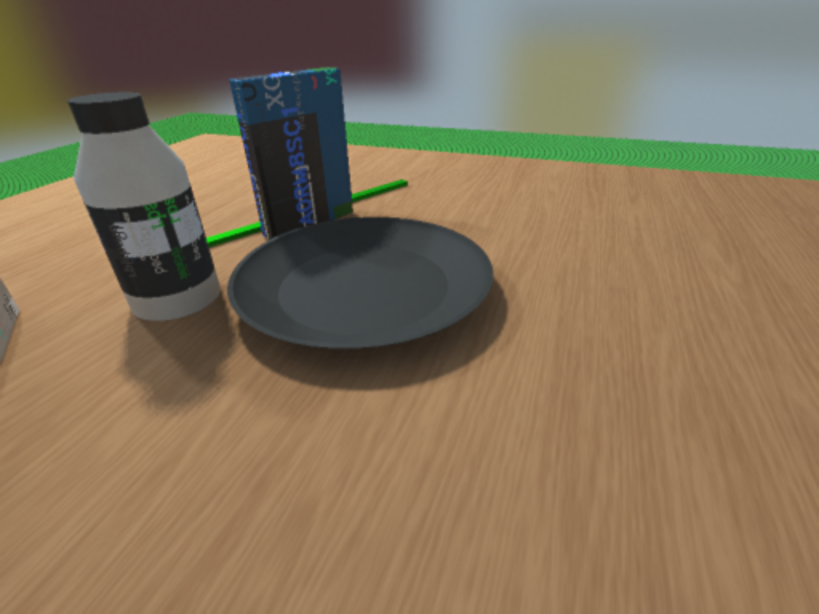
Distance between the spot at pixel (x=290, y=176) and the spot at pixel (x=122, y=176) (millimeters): 126
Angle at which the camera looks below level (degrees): 34
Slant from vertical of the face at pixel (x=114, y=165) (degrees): 29
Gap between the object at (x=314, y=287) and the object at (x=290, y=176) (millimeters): 24
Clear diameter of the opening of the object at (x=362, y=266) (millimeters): 146
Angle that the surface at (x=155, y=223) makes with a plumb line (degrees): 0
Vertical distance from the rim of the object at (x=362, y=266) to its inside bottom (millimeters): 12
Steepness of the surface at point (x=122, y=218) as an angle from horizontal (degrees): 90
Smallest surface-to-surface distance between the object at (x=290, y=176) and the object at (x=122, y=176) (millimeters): 58
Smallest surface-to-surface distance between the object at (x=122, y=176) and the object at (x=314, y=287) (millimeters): 12
